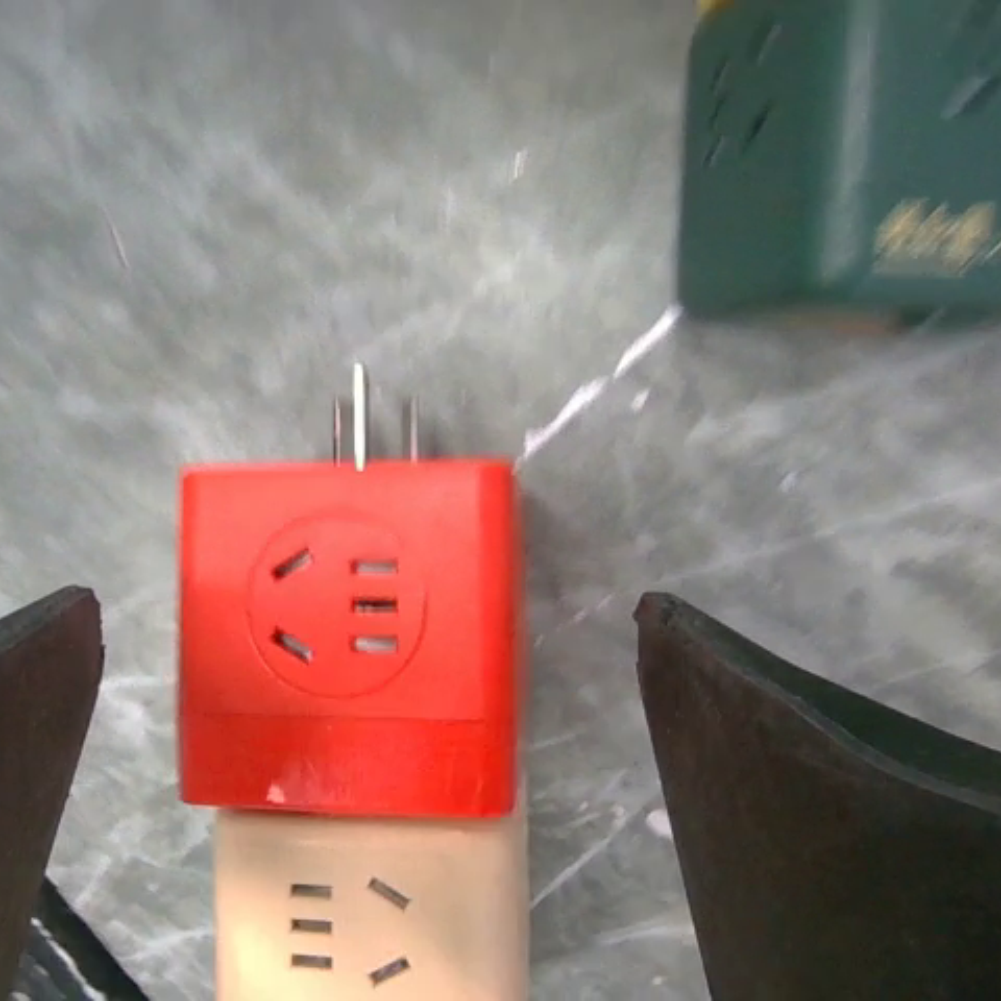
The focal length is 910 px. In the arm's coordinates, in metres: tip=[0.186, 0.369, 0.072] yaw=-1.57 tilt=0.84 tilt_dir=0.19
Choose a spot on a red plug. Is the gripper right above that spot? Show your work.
Red plug: pixel (349, 557)
Where the gripper would land: (367, 608)
Error right in the image ~ -0.003 m
Error up in the image ~ 0.008 m
Image right, in the arm's axes = (cos(yaw), sin(yaw)) = (cos(-1.57), sin(-1.57)) = (0.001, -1.000)
Image up, in the arm's axes = (-sin(yaw), cos(yaw)) = (1.000, 0.001)
Move = error right * image right + error up * image up = -0.003 * (0.001, -1.000) + 0.008 * (1.000, 0.001) = (0.008, 0.003) m
Target = tip + move = (0.186, 0.369) + (0.008, 0.003) = (0.194, 0.372) m
Distance to move = sqrt(0.008**2 + 0.003**2) = 0.009 m
Lined up (within 0.02 m)? 0.009 < 0.02, so yes
